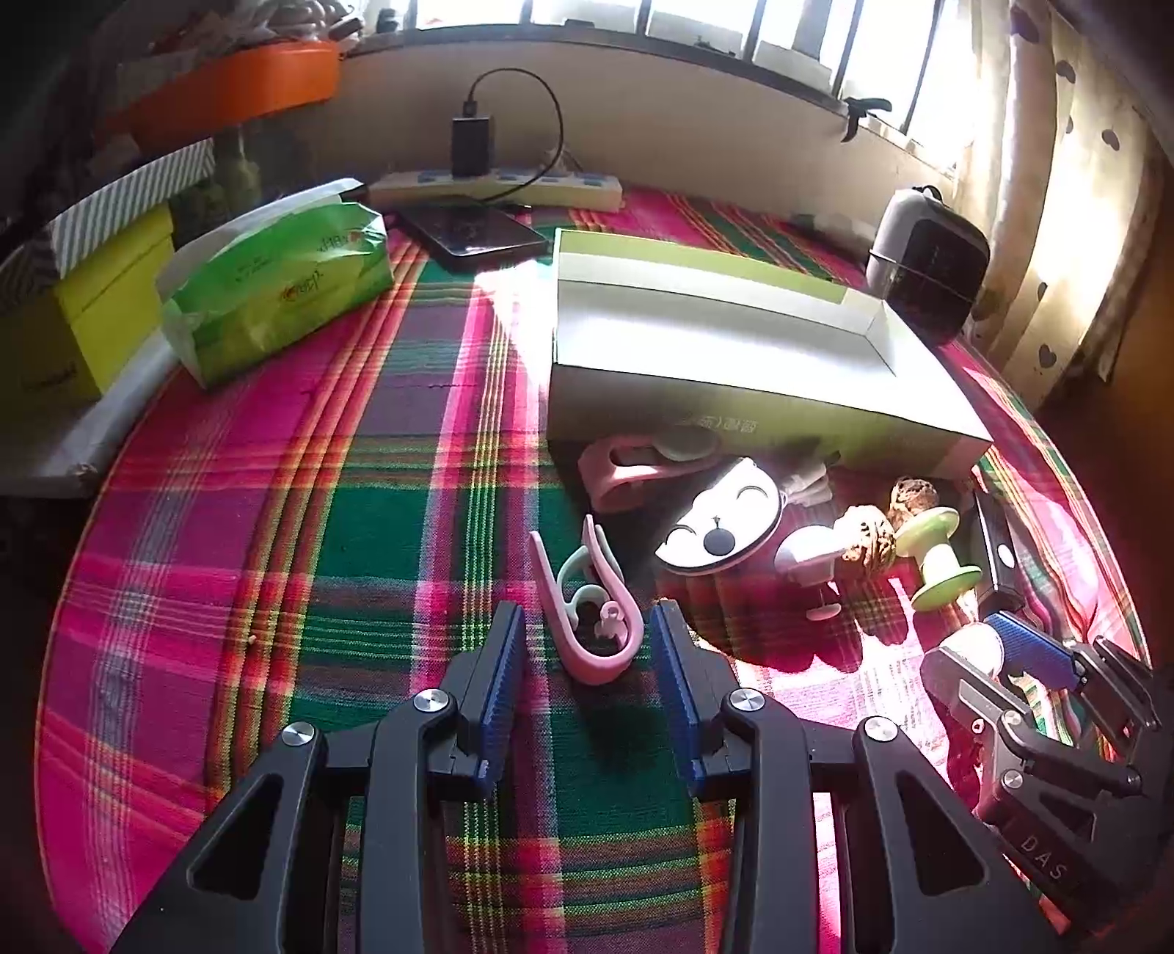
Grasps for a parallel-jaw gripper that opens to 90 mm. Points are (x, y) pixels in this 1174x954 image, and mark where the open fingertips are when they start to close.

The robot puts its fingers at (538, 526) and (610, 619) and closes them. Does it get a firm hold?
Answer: No

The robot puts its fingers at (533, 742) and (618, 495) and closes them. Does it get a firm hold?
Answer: No

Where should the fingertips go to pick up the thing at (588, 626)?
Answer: [[508, 626], [653, 590]]

